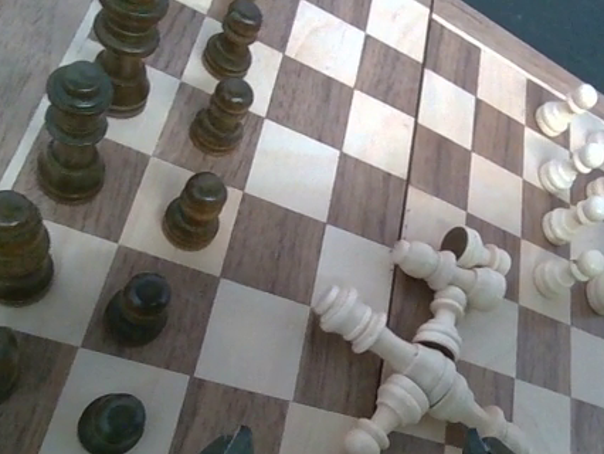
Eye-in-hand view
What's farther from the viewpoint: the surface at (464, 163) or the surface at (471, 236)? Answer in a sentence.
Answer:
Between the surface at (464, 163) and the surface at (471, 236), the one lying at greater depth is the surface at (464, 163).
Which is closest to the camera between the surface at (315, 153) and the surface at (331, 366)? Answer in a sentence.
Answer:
For the surface at (315, 153) versus the surface at (331, 366), closer to the camera is the surface at (331, 366).
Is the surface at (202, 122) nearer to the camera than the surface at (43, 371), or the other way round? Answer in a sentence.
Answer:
Of the surface at (43, 371) and the surface at (202, 122), the camera is closer to the surface at (43, 371).
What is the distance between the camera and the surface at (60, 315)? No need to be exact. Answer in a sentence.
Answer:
Measured from the camera, the surface at (60, 315) is 15 cm away.
